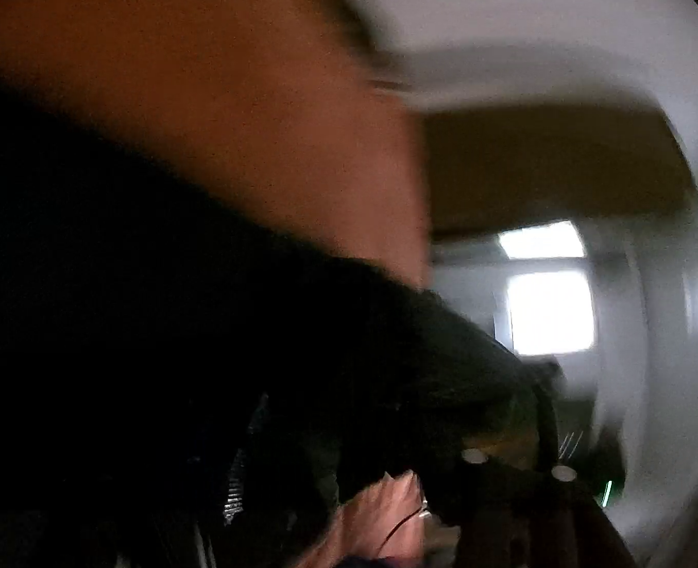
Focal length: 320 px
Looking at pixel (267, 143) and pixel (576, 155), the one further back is pixel (576, 155).
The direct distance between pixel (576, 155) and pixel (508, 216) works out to forty-four centimetres.
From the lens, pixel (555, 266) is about two hundred fifty-eight centimetres away.
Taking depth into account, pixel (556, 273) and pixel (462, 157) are two hundred thirteen centimetres apart.
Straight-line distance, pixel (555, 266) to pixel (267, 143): three hundred ten centimetres.
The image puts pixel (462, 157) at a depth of one hundred fourteen centimetres.
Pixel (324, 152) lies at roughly thirty-four centimetres from the camera.
